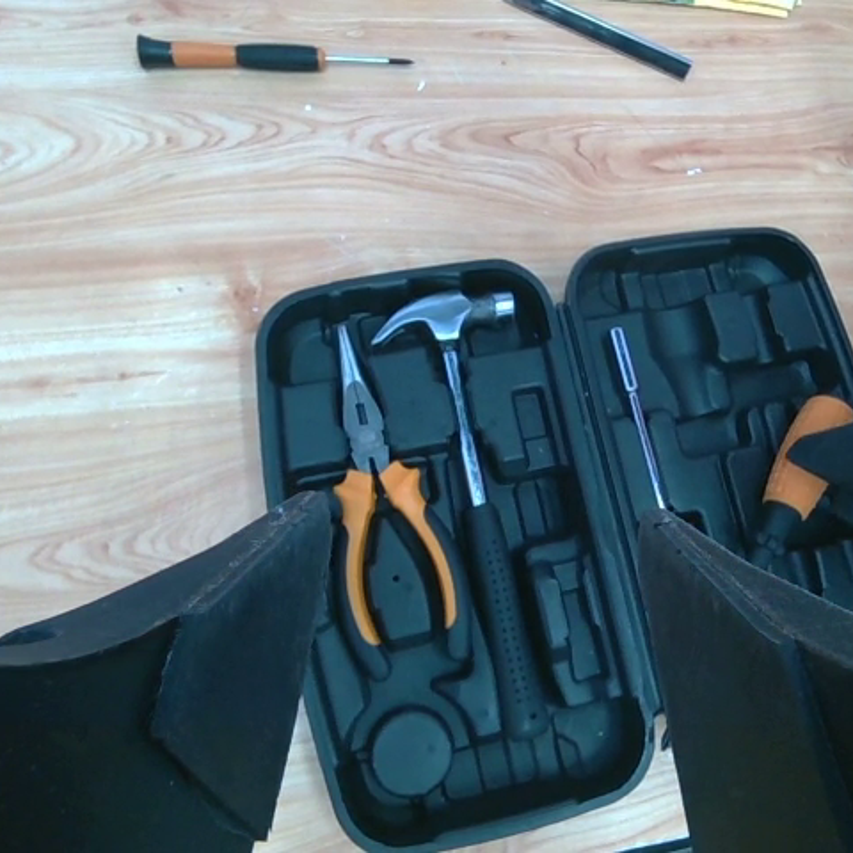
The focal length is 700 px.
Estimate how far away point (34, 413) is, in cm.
32.3
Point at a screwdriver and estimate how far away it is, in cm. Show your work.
Pixel: (157, 54)
Opposite edges: (136, 51), (383, 65)
Apparent size = sqrt((383 - 136)^2 + (65 - 51)^2) = 247 px
Real size ≈ 12.7 cm
Distance = focal length * real size / apparent size = 700 * 12.7 / 247 = 36.0 cm
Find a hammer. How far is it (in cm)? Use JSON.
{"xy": [448, 311], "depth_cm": 34.0}
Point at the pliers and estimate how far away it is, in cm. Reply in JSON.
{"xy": [361, 416], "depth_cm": 32.4}
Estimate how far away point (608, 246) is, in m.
0.350
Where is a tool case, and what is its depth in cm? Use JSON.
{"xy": [729, 318], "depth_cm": 36.3}
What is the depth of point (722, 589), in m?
0.097
